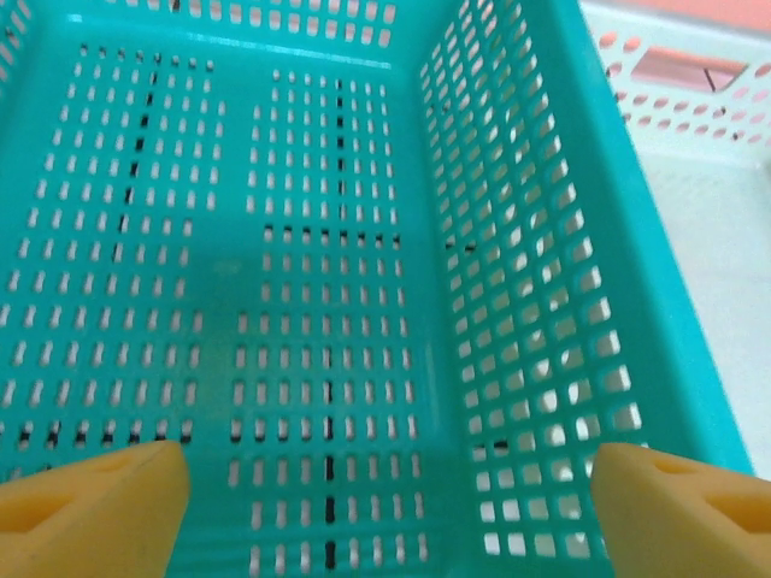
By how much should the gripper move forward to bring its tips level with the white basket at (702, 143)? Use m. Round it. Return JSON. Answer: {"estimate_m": 0.26}
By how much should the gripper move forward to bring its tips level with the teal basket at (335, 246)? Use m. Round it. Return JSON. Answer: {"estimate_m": 0.15}
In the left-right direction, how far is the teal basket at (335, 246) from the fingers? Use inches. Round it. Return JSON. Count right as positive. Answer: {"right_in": -1}
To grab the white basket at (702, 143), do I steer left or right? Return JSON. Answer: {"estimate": "right"}
